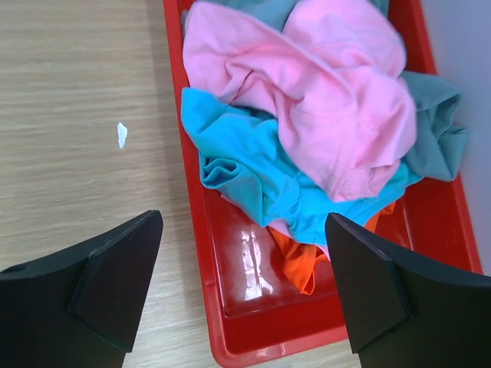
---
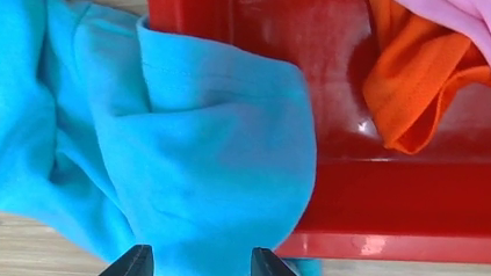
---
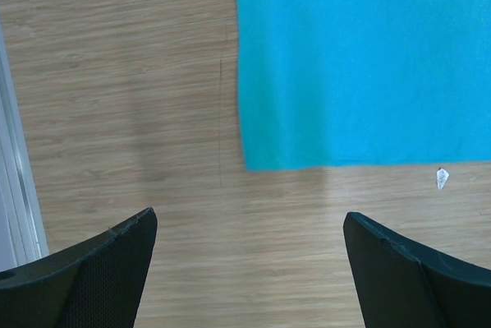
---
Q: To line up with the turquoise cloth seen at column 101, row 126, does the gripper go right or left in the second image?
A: Left
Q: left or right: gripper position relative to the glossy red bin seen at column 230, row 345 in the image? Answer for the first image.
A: Right
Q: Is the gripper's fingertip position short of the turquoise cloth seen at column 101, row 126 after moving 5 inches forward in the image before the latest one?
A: Nope
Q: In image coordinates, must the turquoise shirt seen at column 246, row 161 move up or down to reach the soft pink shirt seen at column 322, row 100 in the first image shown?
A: Up
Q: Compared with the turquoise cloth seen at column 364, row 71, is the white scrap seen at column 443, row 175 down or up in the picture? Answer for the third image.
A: Down
